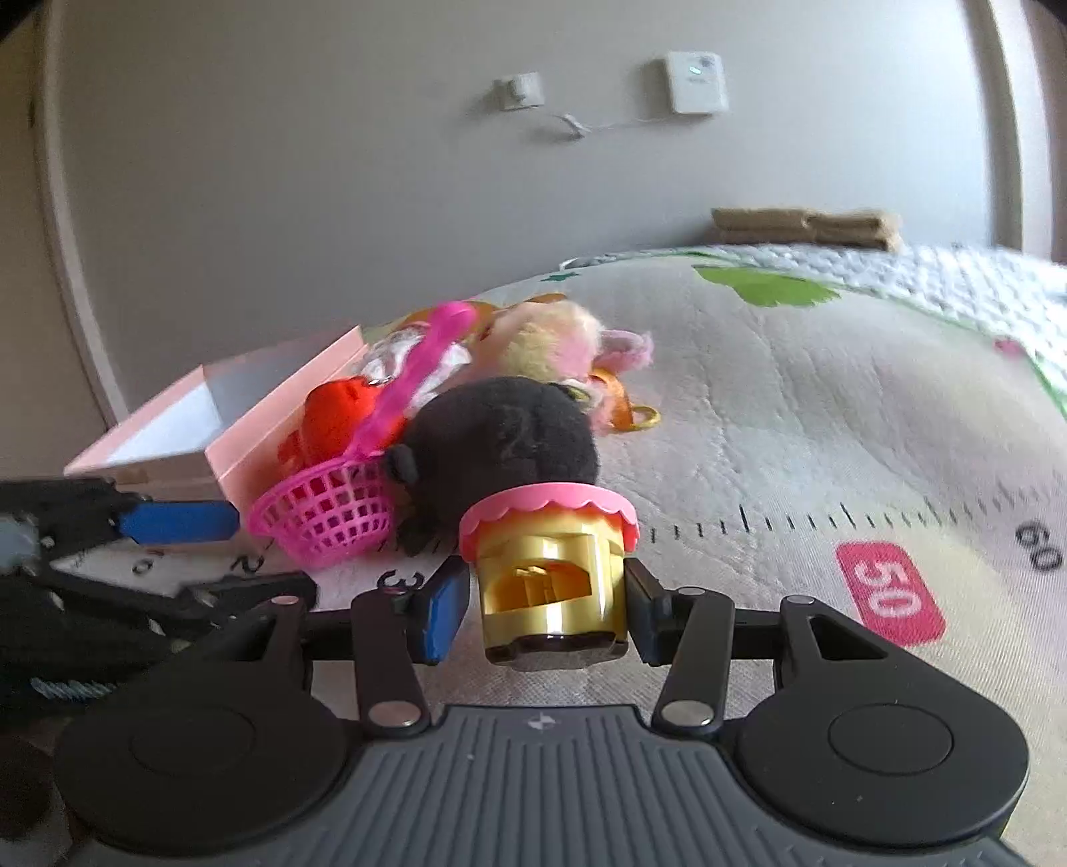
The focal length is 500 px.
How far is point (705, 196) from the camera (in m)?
1.022
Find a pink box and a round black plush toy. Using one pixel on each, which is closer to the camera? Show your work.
Pink box: at (194, 429), depth ≈ 39.2 cm
Round black plush toy: at (483, 437), depth ≈ 19.4 cm
Compare the depths: 19.4 < 39.2
Closer to the camera: round black plush toy
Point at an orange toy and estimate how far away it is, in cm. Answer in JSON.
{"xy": [339, 405], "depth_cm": 20.6}
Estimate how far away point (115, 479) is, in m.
0.234
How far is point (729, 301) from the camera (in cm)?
39.4
